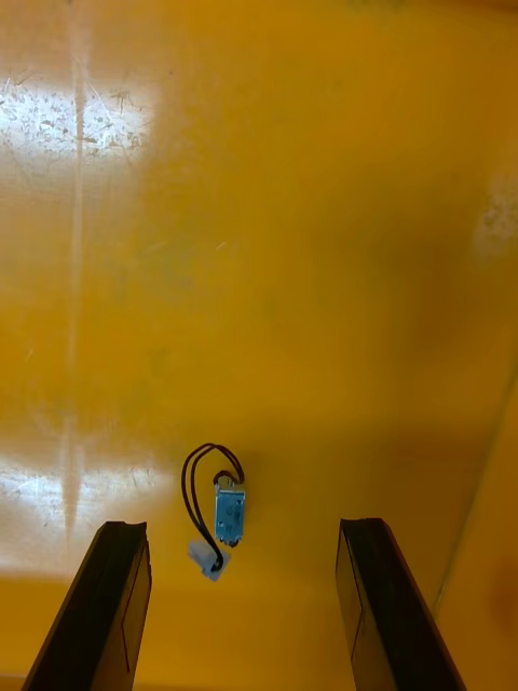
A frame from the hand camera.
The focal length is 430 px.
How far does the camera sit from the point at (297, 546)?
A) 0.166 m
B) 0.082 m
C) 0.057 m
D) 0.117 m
A) 0.166 m

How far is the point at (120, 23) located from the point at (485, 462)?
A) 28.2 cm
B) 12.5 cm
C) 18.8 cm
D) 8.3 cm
C) 18.8 cm

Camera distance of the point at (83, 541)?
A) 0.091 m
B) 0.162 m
B) 0.162 m

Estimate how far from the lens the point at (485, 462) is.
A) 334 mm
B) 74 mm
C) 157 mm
C) 157 mm

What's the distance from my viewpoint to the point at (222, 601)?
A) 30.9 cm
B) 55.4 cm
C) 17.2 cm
C) 17.2 cm

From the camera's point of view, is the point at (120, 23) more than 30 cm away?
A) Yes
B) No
B) No

